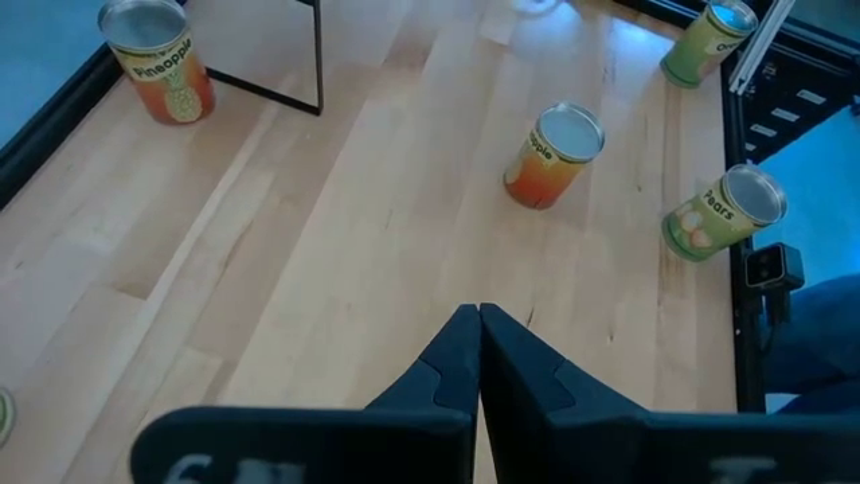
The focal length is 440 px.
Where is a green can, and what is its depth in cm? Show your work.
Location: (723, 26)
Endpoints: (690, 25), (724, 58)
Size in pixels = sqrt((724 - 690)^2 + (58 - 25)^2) = 47 px
True size ≈ 6.3 cm
Depth = focal length * true size / size in pixels = 440 * 6.3 / 47 = 59.0 cm
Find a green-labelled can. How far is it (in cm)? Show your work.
Location: (742, 206)
Endpoints: (709, 188), (737, 241)
Size in pixels = sqrt((737 - 709)^2 + (241 - 188)^2) = 60 px
True size ≈ 6.1 cm
Depth = focal length * true size / size in pixels = 440 * 6.1 / 60 = 44.7 cm
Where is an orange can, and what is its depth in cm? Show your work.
Location: (566, 140)
Endpoints: (512, 197), (589, 112)
Size in pixels = sqrt((589 - 512)^2 + (197 - 112)^2) = 115 px
True size ≈ 11.5 cm
Depth = focal length * true size / size in pixels = 440 * 11.5 / 115 = 44.0 cm
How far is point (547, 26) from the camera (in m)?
0.63
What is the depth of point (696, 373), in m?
0.45
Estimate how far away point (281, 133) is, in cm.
46.3
